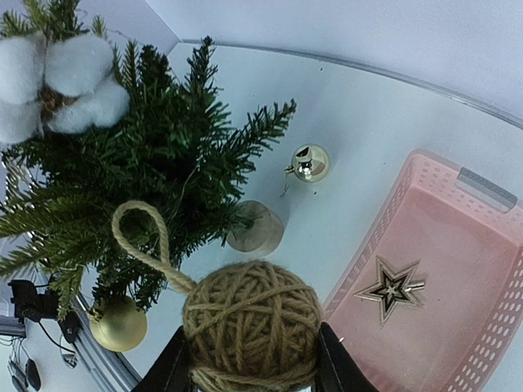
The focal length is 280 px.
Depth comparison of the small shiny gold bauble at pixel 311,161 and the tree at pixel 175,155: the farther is the small shiny gold bauble.
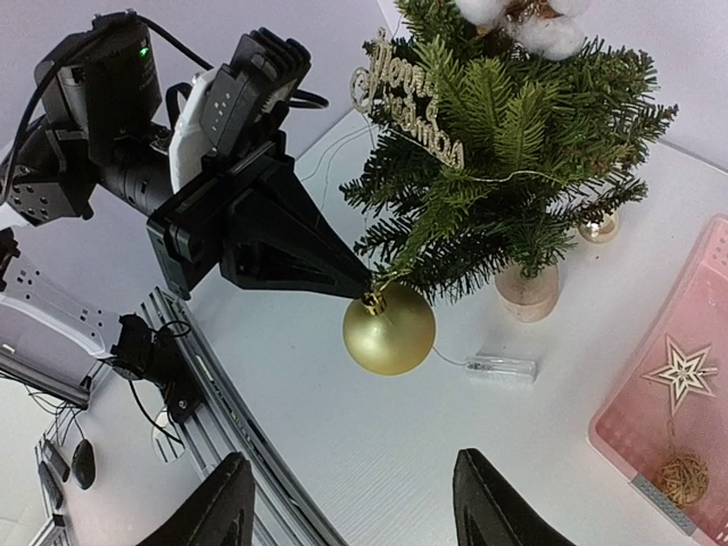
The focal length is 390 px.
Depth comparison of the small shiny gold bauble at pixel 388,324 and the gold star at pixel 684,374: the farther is the gold star.
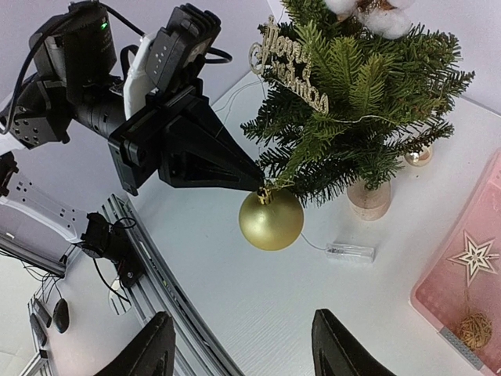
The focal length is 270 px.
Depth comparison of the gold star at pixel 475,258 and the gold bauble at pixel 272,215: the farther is the gold star.
